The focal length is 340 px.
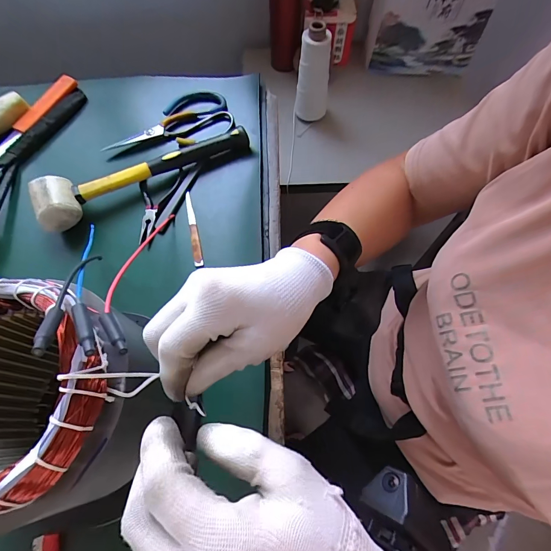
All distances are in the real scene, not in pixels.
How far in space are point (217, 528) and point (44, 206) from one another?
0.404m

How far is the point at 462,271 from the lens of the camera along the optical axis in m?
0.254

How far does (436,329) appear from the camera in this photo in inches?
10.57

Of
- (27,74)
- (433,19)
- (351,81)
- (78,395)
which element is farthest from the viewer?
(27,74)

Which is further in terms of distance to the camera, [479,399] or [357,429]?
[357,429]

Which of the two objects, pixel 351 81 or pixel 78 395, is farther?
pixel 351 81

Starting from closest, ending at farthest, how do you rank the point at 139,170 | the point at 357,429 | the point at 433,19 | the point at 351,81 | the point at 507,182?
the point at 507,182, the point at 139,170, the point at 357,429, the point at 433,19, the point at 351,81

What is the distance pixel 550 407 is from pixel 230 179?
416mm

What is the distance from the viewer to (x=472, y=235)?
25.6cm

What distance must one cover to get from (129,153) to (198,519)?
1.634 ft

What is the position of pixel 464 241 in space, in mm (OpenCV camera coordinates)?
(145, -26, 261)

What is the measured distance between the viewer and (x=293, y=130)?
0.732 metres

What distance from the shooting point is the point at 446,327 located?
261 mm

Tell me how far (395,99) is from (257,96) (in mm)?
430

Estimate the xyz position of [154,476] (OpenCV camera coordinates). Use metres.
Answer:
(-0.052, 0.087, 0.146)

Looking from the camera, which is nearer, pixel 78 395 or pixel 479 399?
pixel 78 395

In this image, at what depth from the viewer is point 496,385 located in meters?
0.228

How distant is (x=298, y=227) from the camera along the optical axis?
0.747 metres

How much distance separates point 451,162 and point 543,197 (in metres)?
0.081

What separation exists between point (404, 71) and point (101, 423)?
90.8 cm

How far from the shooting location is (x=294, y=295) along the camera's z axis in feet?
0.706

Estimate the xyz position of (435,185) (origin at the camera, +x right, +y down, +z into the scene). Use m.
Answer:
(0.140, -0.079, 0.297)

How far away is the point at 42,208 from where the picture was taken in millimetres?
399
